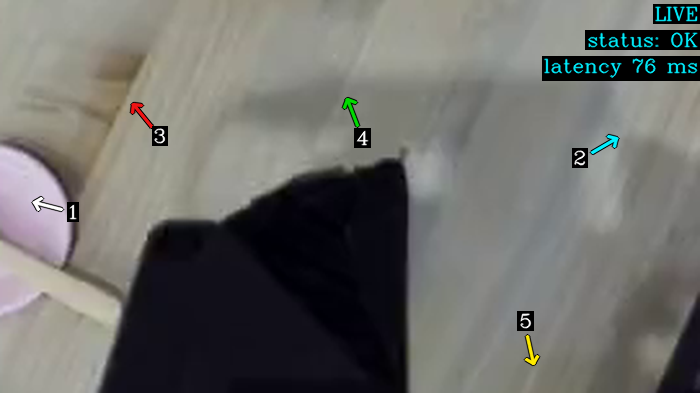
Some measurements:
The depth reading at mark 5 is 45.0 cm.
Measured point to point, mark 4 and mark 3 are 10.2 cm apart.
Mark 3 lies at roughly 45.4 cm from the camera.
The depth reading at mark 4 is 44.9 cm.
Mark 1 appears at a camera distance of 44.9 cm.
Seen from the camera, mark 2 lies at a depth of 44.4 cm.
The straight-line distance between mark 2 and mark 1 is 27.6 cm.
